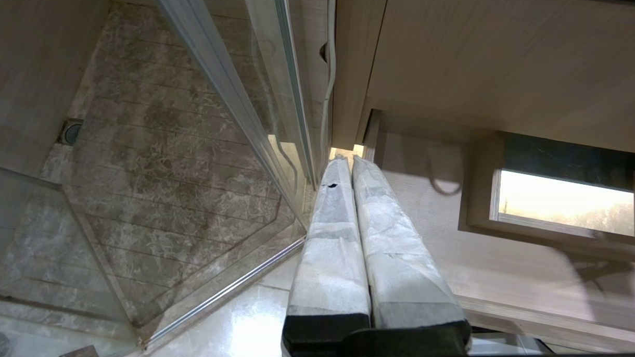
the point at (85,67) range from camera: 45.6 inches.
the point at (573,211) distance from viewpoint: 30.9 inches.
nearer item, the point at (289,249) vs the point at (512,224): The point at (512,224).
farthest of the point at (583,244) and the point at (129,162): The point at (129,162).
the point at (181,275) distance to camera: 37.8 inches.
